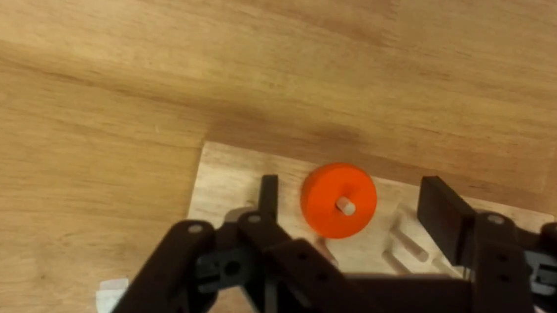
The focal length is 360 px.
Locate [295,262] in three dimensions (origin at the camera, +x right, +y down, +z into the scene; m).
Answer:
(0.004, 0.027, 0.092)

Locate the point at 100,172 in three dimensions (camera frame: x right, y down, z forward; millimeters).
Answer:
(-78, 7, 160)

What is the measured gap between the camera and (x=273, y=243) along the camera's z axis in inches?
4.18

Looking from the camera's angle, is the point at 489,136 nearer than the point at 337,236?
No

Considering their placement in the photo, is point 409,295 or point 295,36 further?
point 295,36

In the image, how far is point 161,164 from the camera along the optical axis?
0.543 ft

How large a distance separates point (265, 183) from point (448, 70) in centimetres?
11.6

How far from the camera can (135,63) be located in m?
0.153

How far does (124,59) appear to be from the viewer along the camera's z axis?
15.2 centimetres

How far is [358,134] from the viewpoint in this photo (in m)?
0.184

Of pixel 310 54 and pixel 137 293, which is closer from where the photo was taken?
pixel 137 293

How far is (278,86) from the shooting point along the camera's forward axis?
0.169 metres

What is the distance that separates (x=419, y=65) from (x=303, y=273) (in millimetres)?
138

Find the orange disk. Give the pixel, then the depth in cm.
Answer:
(323, 197), 16.2 cm

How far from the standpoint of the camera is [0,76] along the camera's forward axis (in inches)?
5.64

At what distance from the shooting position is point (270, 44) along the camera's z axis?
0.164 m

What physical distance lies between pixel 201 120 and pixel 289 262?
0.304ft
